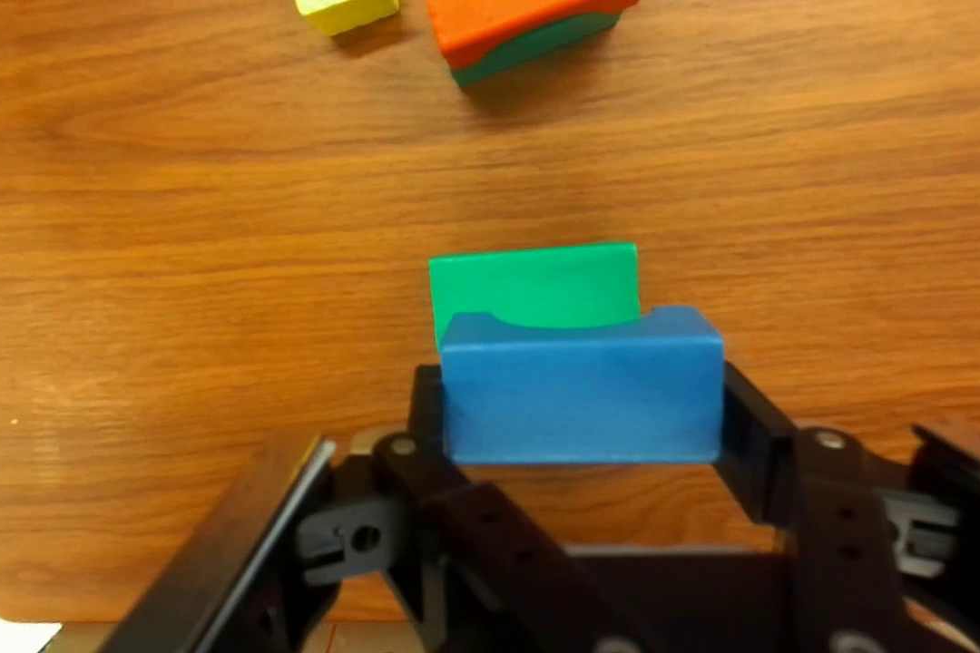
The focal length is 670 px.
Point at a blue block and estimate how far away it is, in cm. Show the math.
Location: (564, 395)
Edges: (444, 386), (723, 384)
Size in pixels = √((723 − 444)² + (386 − 384)²) = 279 px
Real size ≈ 6.2 cm
Depth = focal length × real size ÷ size in pixels = 670 × 6.2 ÷ 279 = 14.9 cm
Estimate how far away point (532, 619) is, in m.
0.07
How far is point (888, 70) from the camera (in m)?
0.23
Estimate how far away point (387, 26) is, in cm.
24.6
